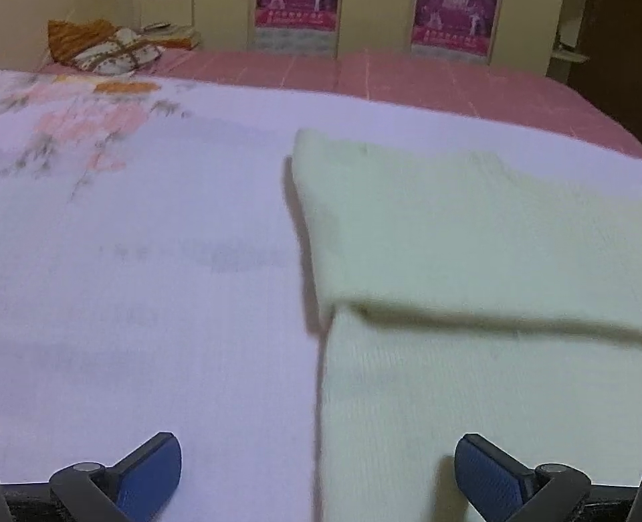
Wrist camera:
the pink checked blanket at <386, 79> depth estimate ... 142 centimetres
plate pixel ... no plate in this image
estimated depth of the floral bedsheet at <18, 294> ... 19 centimetres
pale cream garment position in the image ... <553, 274>
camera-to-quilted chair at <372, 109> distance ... not in frame
the patterned cushion at <112, 46> z-depth ... 149 centimetres
